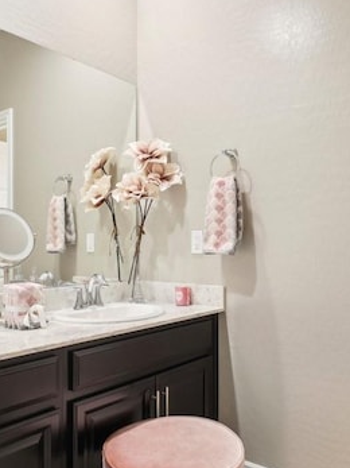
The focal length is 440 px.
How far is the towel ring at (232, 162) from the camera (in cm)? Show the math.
Edges: (210, 162), (240, 162)
Actual size ~ 14.8 cm
Size in the image = 240 - 210 = 30 px
Depth = focal length * actual size / size in the image = 440 * 14.8 / 30 = 217.1 cm
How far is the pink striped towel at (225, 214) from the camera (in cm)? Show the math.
Edges: (225, 174), (221, 254)
Actual size ~ 38.0 cm
Size in the image = sqrt((225 - 221)**2 + (254 - 174)**2) = 80 px
Depth = focal length * actual size / size in the image = 440 * 38.0 / 80 = 209.0 cm
